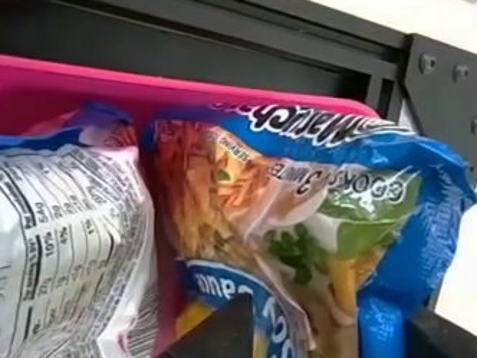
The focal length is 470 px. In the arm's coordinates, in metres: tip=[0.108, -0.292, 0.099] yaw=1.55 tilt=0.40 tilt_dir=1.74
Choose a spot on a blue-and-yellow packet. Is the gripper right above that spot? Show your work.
Blue-and-yellow packet: at (316, 271)
Spot straight below the gripper: (331, 321)
Offset right in the picture ~ -0.007 m
Offset up in the picture ~ 0.016 m
Picture right, in the arm's axes = (cos(yaw), sin(yaw)) = (cos(1.55), sin(1.55)) = (0.021, 1.000)
Picture up, in the arm's axes = (-sin(yaw), cos(yaw)) = (-1.000, 0.021)
Move = offset right * picture right + offset up * picture up = -0.007 * (0.021, 1.000) + 0.016 * (-1.000, 0.021) = (-0.016, -0.007) m
New position = tip + move = (0.108, -0.292) + (-0.016, -0.007) = (0.092, -0.299) m
Length of the move = sqrt((-0.016)**2 + (-0.007)**2) = 0.017 m
Lined up (within 0.02 m)? 0.017 < 0.02, so yes
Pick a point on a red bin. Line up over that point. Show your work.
Red bin: at (43, 89)
Spot straight below the gripper: (331, 321)
Offset right in the picture ~ -0.057 m
Offset up in the picture ~ 0.052 m
Picture right, in the arm's axes = (cos(yaw), sin(yaw)) = (cos(1.55), sin(1.55)) = (0.021, 1.000)
Picture up, in the arm's axes = (-sin(yaw), cos(yaw)) = (-1.000, 0.021)
Move = offset right * picture right + offset up * picture up = -0.057 * (0.021, 1.000) + 0.052 * (-1.000, 0.021) = (-0.053, -0.056) m
New position = tip + move = (0.108, -0.292) + (-0.053, -0.056) = (0.055, -0.348) m
Length of the move = sqrt((-0.053)**2 + (-0.056)**2) = 0.077 m
Already lined up (within 0.02 m)? 0.077 >= 0.02, so no
